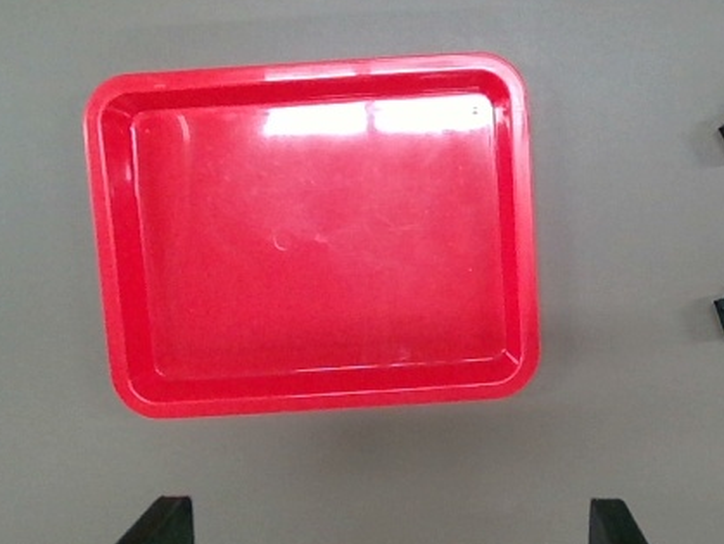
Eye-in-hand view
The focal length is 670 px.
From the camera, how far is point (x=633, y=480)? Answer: Point (x=633, y=480) sits about 544mm away.
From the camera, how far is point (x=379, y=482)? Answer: Point (x=379, y=482) sits about 565mm away.
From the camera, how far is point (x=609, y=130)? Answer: Point (x=609, y=130) sits about 513mm away.
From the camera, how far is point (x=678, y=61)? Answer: Point (x=678, y=61) sits about 501mm away.
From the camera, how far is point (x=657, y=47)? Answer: Point (x=657, y=47) sits about 501mm away.
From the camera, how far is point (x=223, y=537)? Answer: Point (x=223, y=537) sits about 584mm away.
